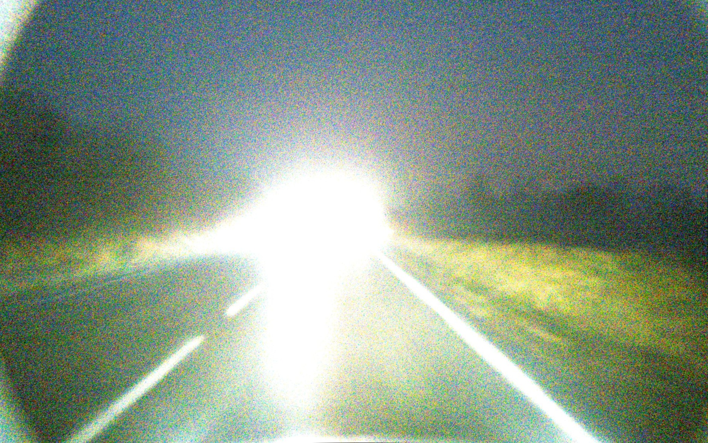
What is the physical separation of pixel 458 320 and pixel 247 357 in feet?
12.6

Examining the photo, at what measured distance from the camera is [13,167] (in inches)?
734

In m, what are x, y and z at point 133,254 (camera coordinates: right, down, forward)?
(-9.38, 1.46, 24.64)

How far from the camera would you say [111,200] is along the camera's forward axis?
26125mm

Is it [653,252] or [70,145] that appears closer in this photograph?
[653,252]

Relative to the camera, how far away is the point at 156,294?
12033mm

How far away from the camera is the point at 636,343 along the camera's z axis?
893 centimetres

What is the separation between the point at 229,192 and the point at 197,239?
12.2 metres

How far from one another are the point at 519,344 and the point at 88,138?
21.2m

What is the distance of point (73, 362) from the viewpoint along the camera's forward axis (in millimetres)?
6349

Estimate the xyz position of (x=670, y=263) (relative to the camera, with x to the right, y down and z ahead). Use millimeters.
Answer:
(5929, 833, 11340)

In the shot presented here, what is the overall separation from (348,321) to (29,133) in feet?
54.4

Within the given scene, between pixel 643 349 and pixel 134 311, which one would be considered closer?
pixel 643 349

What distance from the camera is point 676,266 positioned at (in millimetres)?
11343

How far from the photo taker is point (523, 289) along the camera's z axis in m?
14.9

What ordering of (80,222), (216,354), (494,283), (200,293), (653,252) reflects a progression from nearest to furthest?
(216,354) < (200,293) < (653,252) < (494,283) < (80,222)

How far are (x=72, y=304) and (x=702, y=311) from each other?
10.4 m

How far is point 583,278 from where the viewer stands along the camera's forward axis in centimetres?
1330

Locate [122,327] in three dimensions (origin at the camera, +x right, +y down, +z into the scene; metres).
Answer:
(-3.37, 1.48, 8.45)

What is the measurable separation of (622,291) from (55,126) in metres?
19.2

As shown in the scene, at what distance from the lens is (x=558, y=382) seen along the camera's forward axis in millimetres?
6035

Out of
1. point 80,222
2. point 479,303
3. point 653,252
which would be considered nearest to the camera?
point 479,303

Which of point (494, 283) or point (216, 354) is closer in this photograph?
point (216, 354)
